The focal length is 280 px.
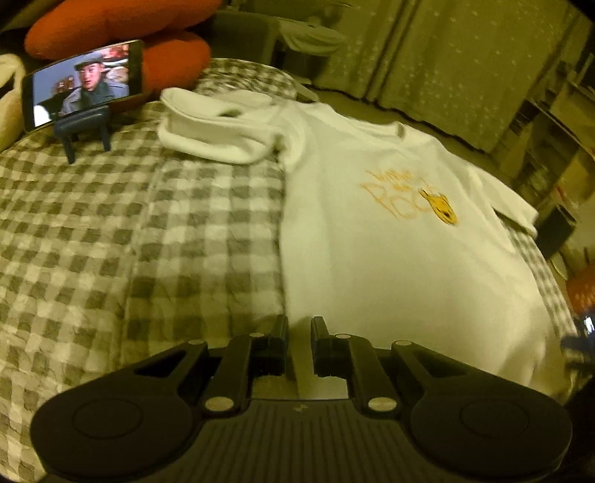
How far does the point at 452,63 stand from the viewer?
1.358 metres

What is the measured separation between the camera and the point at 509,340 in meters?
0.222

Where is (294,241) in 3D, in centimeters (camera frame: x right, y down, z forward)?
(-0.4, -1.3, 21.9)

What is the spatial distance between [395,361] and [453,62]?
215.4cm

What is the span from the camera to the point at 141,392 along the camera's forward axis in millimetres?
62

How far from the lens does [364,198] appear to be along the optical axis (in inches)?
11.28

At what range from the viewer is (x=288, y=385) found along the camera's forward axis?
0.492 ft

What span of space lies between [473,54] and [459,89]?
0.323 metres

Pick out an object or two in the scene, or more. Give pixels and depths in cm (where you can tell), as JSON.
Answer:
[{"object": "small dark stand", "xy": [83, 120], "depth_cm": 21.4}, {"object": "white T-shirt", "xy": [391, 242], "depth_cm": 25.6}, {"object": "folded white garment", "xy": [219, 126], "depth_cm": 23.6}, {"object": "grey-and-white checked bedcover", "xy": [130, 242], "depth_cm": 20.0}, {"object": "phone", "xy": [81, 84]}, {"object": "orange cushion", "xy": [123, 26]}]

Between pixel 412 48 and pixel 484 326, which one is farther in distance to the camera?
pixel 412 48

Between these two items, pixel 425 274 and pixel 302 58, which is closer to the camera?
pixel 425 274

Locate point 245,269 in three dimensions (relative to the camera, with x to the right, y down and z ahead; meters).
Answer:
(-0.039, 0.009, 0.198)

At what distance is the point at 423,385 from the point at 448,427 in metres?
0.018

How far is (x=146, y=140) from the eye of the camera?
28.1cm

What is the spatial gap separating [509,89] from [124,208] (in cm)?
248.5

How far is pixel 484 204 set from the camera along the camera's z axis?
0.351 meters

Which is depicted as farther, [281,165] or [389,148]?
[389,148]

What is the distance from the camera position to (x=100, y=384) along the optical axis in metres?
0.060
